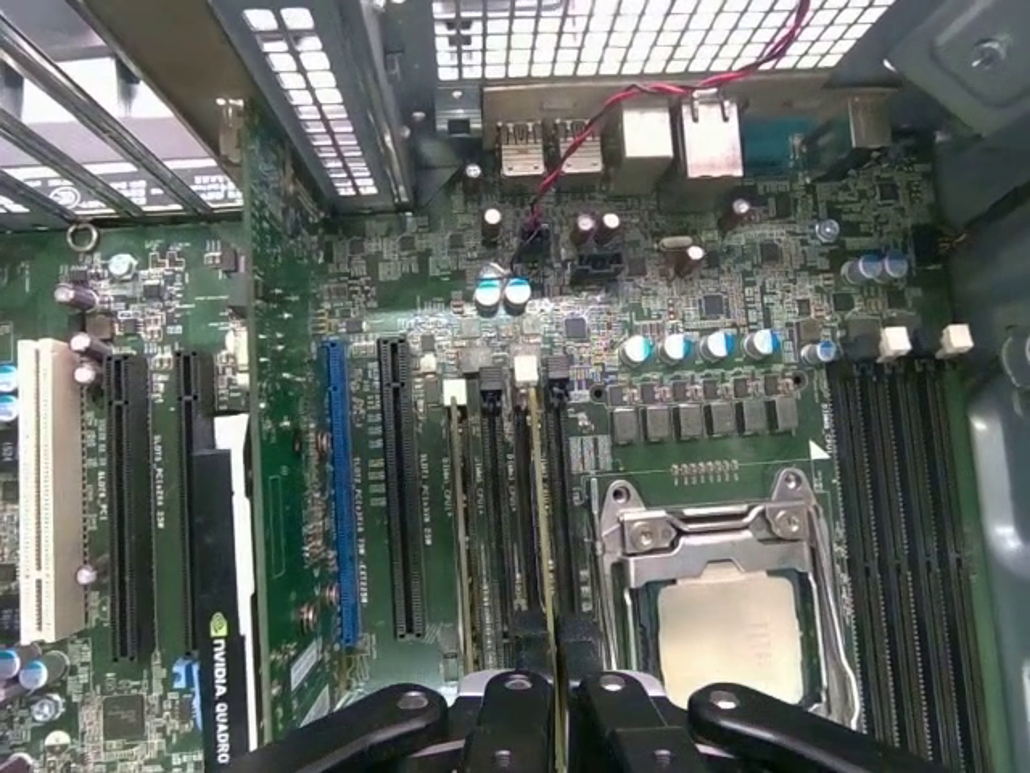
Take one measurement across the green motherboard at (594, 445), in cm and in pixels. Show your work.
Actual size ≈ 28.1 cm
Opposite edges: (82, 447), (965, 445)
Size in pixels = sqrt((965 - 82)^2 + (447 - 445)^2) = 883 px
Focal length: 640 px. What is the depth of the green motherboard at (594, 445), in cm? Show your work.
Distance = focal length * actual size / size in pixels = 640 * 28.1 / 883 = 20.4 cm
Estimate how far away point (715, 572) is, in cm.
19.4
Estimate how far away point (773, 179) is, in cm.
21.3
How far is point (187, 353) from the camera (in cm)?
18.9
